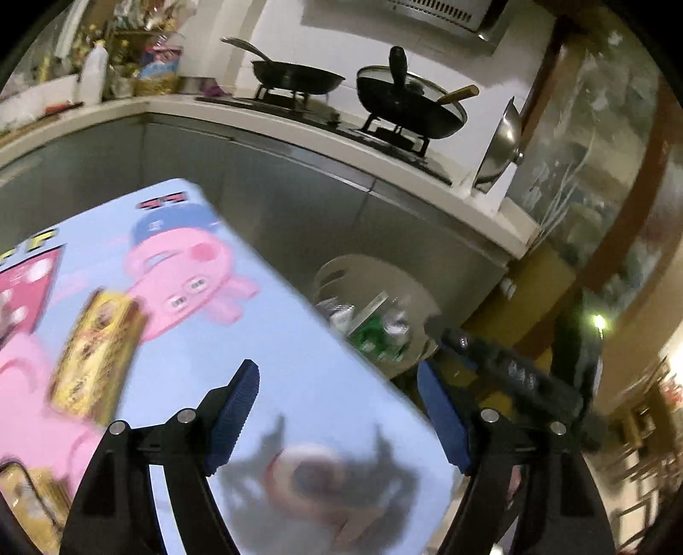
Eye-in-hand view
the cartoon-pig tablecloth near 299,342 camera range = 10.1 in.
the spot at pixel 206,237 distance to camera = 12.0 in.
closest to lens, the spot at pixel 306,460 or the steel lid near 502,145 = The spot at pixel 306,460.
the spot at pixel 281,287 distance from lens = 11.6 in.
